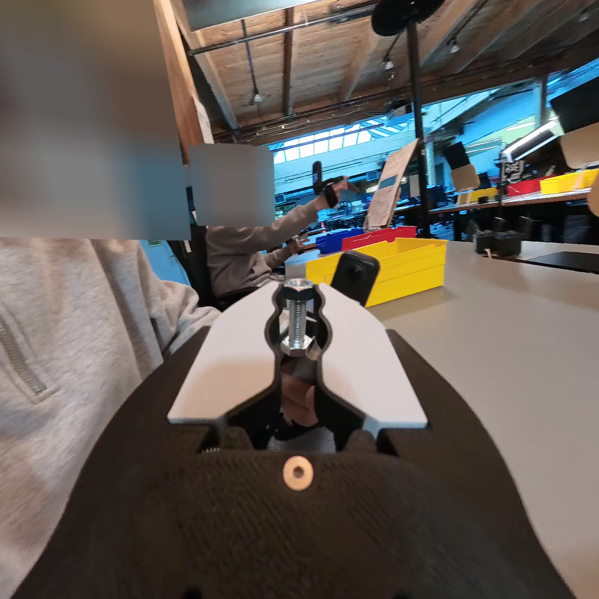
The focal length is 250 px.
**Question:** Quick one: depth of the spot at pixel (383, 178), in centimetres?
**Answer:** Somewhere near 148.5 cm.

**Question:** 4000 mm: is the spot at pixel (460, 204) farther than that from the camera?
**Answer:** no

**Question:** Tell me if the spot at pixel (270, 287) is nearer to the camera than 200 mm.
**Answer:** yes

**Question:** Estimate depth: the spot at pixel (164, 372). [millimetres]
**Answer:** Looks like 76 mm.

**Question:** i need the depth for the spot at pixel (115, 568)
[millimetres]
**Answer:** It's about 39 mm away.

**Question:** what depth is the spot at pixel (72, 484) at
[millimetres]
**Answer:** Its depth is about 183 mm.

